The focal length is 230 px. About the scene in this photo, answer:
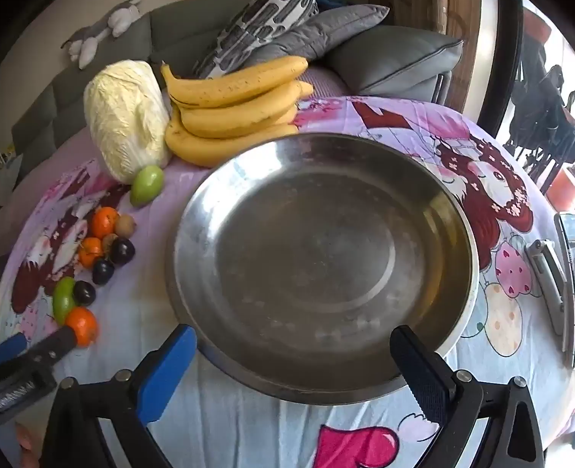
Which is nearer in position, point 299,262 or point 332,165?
point 299,262

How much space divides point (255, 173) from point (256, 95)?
11.9 centimetres

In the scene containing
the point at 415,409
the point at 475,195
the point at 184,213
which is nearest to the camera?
the point at 415,409

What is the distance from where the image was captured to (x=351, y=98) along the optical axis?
1.260 ft

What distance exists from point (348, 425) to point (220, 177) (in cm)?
21.9

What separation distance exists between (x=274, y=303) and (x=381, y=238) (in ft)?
0.34

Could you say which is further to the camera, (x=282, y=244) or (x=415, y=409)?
(x=282, y=244)

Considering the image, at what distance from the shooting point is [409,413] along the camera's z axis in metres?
0.10

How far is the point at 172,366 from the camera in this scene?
0.243 ft

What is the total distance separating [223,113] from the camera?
23.8 centimetres

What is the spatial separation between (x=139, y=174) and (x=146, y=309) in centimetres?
16.5

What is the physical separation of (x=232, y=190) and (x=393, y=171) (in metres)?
0.16

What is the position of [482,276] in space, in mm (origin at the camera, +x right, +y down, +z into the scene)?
(169, 31, 147)

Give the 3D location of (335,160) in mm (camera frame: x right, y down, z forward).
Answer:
(50, -78, 232)

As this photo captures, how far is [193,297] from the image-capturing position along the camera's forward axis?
0.14 meters

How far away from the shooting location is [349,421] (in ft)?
0.33

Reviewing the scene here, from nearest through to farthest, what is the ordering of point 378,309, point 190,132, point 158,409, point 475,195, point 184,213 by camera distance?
point 158,409
point 378,309
point 184,213
point 475,195
point 190,132

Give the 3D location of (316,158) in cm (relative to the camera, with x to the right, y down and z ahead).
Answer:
(3.0, -8.0, 23.5)

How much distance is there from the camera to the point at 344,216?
20.1 cm

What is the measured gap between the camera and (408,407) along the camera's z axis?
0.325 feet

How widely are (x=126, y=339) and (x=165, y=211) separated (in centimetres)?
14.0

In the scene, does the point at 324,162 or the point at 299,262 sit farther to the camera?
the point at 324,162

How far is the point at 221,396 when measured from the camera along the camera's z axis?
0.382 ft
